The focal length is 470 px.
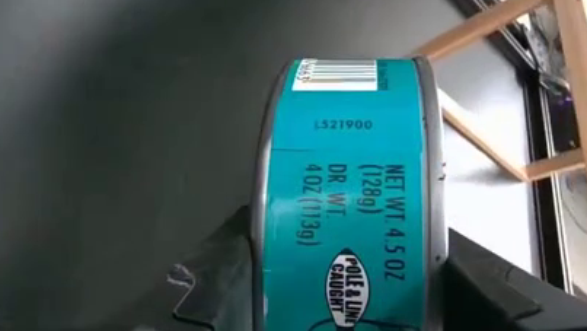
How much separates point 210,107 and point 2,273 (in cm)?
14.7

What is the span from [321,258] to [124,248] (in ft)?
0.581

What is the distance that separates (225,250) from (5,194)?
0.171 m

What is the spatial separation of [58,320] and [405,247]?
0.182m

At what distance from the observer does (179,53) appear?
295 mm

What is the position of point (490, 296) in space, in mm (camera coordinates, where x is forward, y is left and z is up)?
(66, -27, -18)

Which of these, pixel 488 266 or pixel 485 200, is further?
pixel 485 200

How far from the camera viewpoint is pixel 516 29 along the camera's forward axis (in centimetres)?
67.8

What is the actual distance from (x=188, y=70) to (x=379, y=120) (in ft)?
0.737

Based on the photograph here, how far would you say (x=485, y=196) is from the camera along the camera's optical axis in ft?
1.684

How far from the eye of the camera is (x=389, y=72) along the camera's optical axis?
0.102 m

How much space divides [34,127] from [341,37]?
27.3 cm

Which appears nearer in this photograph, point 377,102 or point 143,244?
point 377,102

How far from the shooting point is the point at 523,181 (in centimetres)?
58.7

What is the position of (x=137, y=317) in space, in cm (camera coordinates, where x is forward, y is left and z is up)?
(6.2, 2.0, -2.0)

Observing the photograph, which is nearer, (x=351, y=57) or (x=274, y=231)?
(x=274, y=231)

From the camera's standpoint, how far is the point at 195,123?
287 millimetres

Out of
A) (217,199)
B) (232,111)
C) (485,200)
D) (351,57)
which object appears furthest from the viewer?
(485,200)

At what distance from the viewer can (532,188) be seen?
60.5 cm

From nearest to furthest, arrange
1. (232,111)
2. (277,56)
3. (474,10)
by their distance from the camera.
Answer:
(232,111) → (277,56) → (474,10)

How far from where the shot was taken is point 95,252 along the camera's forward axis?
227 mm

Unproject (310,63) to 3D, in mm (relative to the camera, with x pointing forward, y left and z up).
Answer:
(108, -4, 23)

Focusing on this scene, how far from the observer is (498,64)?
652 millimetres
